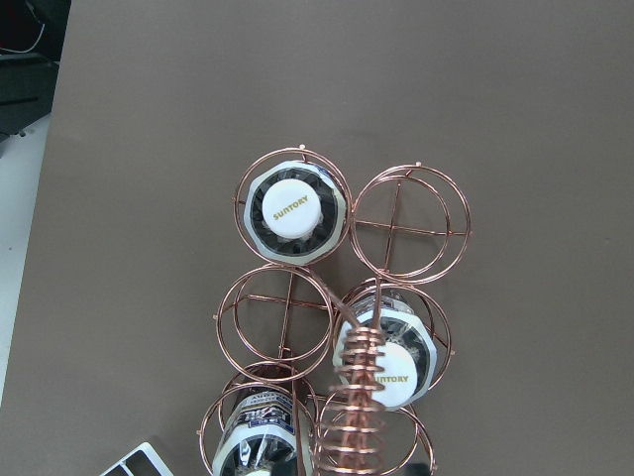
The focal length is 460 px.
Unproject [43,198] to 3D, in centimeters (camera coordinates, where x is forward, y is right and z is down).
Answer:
(45.7, -27.3, -4.2)

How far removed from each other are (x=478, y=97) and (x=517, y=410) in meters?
0.304

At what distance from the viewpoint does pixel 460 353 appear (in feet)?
1.464

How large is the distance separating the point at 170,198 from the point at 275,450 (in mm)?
275

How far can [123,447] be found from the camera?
1.498ft

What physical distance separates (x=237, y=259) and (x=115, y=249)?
0.398 feet

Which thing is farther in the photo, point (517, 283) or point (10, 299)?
point (10, 299)

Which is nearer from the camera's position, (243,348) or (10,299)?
(243,348)

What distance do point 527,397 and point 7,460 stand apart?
0.520m

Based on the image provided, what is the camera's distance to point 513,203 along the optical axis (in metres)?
0.444

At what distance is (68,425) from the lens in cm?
45.8

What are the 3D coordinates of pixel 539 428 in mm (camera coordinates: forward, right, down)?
(444, 214, 182)

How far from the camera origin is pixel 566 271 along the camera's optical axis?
1.452ft

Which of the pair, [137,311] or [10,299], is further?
[10,299]

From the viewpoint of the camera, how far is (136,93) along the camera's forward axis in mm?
454

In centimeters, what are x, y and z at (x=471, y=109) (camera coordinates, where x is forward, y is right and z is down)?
(44.5, 14.8, -12.7)

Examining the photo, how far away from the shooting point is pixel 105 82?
455mm

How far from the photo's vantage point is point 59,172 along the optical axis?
456 mm

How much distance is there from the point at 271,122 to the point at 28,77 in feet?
0.805

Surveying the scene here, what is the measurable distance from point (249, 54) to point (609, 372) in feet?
1.528

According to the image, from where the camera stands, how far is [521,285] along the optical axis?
1.457 feet
